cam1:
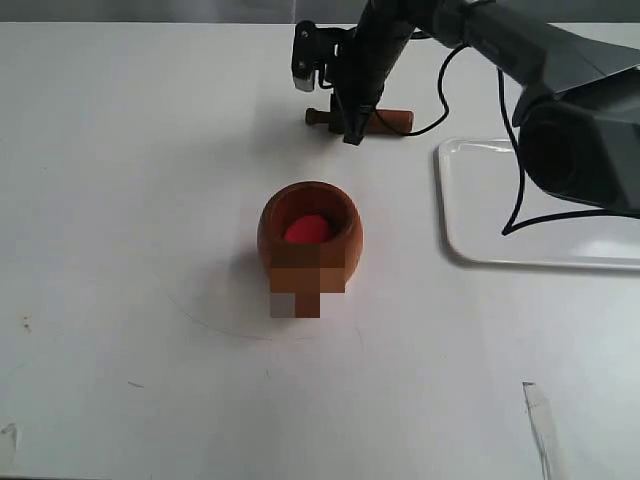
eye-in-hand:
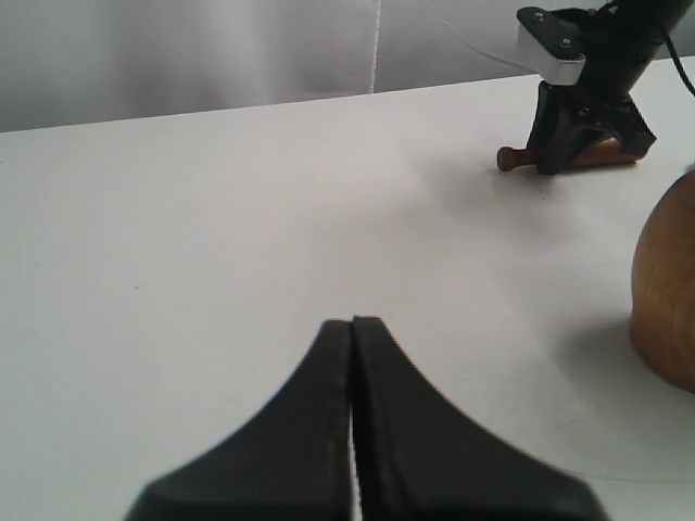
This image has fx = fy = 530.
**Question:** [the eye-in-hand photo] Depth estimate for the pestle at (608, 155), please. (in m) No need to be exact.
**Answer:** The pestle at (608, 155) appears at a camera distance of 0.48 m.

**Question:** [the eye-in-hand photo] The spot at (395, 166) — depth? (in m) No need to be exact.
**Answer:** The spot at (395, 166) lies at roughly 0.52 m from the camera.

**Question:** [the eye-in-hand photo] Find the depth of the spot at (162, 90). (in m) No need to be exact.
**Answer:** The range from the camera to the spot at (162, 90) is 0.67 m.

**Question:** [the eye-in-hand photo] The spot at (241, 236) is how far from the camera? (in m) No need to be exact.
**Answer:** The z-distance from the camera to the spot at (241, 236) is 0.47 m.

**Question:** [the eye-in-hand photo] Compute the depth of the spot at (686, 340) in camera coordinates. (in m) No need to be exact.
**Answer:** The picture puts the spot at (686, 340) at a depth of 0.28 m.

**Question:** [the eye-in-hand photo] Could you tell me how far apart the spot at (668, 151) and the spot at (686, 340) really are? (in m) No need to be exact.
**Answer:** The direct distance between the spot at (668, 151) and the spot at (686, 340) works out to 0.29 m.

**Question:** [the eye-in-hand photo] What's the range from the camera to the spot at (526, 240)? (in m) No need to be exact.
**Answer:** The depth at the spot at (526, 240) is 0.43 m.

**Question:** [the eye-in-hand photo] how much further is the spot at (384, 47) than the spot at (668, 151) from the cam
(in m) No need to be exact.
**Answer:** The spot at (384, 47) is more remote from the camera than the spot at (668, 151) by 0.18 m.

